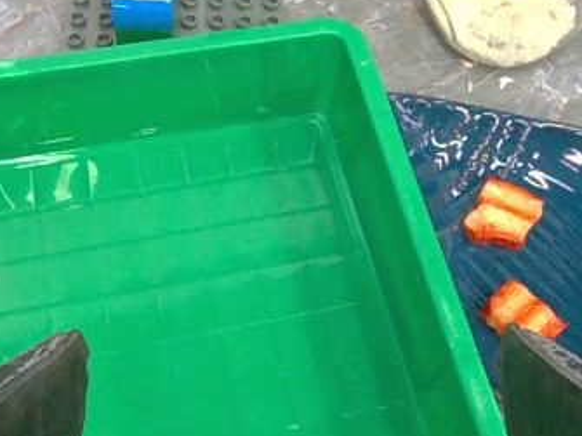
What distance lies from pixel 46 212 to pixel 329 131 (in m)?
0.156

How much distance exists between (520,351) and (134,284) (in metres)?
0.262

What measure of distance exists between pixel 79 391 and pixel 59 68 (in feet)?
0.817

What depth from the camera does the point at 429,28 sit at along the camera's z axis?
1.536ft

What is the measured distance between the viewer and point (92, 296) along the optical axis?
36.3 centimetres

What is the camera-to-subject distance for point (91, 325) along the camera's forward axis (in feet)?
1.167

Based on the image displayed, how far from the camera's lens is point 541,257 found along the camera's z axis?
38.0cm

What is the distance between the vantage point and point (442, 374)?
1.019ft

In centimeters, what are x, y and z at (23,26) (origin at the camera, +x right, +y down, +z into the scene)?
(-15.7, -11.2, 44.7)

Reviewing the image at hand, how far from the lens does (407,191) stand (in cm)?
33.4

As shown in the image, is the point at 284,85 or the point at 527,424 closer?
the point at 527,424

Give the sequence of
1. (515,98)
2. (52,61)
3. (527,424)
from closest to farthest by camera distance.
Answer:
(527,424) → (52,61) → (515,98)

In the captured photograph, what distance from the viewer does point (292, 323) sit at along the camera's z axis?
0.363 meters

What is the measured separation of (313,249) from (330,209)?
0.085ft

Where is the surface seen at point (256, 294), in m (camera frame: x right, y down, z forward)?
(-0.017, 0.038, 0.369)

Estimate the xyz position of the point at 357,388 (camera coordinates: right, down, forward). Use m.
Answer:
(0.031, 0.080, 0.349)

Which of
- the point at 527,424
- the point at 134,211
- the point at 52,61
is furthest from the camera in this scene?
the point at 134,211

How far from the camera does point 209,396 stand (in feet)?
1.122

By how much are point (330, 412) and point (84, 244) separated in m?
0.148

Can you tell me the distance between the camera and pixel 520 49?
429 millimetres

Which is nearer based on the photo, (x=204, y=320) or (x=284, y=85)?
(x=204, y=320)

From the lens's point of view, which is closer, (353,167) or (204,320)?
(204,320)

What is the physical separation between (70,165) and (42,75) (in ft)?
0.188
